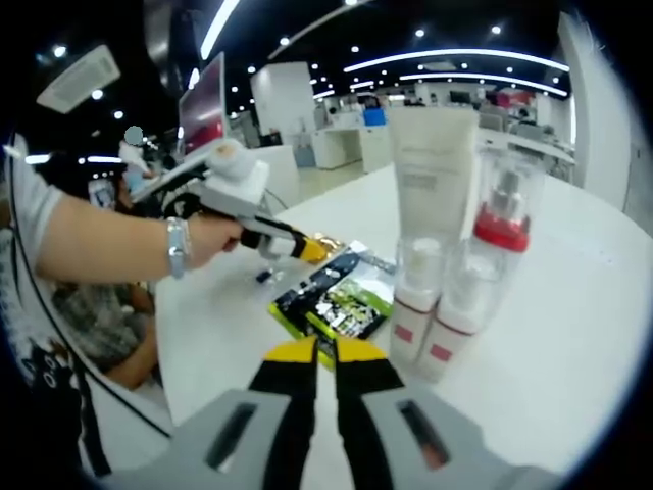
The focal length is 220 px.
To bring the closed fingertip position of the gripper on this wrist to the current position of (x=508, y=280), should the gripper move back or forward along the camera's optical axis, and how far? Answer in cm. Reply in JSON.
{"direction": "back", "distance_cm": 3.6}

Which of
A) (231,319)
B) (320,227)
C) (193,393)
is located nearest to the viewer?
(193,393)

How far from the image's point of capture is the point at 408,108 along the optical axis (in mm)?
103

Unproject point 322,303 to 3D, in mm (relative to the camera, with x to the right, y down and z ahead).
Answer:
(-4, 67, 233)

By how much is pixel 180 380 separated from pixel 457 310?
0.890 ft

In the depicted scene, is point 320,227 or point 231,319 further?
point 320,227

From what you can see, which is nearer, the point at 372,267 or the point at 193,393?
the point at 193,393

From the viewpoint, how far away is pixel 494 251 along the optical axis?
3.57 inches

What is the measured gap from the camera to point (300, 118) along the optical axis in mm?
3539

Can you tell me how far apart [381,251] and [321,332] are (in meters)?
0.149

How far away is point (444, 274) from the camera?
0.313 ft

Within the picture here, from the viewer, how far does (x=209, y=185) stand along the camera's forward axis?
19.0 centimetres

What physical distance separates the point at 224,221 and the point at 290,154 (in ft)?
6.411

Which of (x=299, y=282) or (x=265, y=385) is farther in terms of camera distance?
(x=299, y=282)

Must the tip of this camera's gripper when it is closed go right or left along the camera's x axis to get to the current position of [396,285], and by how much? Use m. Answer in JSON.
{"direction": "right", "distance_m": 0.030}

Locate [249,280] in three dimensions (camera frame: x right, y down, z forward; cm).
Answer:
(-11.4, 5.4, 29.7)

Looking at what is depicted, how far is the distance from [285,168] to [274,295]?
1920mm

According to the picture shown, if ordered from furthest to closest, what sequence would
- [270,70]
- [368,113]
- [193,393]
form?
[270,70]
[368,113]
[193,393]

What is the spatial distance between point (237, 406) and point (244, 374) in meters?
0.156

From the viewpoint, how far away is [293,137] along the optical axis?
142.05 inches

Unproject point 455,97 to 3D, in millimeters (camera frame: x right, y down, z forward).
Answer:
(2919, -3319, 3321)

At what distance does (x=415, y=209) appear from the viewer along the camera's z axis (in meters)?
0.129

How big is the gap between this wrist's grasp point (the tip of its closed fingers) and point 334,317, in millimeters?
89

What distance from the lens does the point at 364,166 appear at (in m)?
2.918

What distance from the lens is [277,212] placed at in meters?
2.044

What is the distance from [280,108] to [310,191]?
1.977 meters

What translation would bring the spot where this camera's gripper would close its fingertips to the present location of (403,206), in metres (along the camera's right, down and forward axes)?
(0.041, -0.080, 0.009)
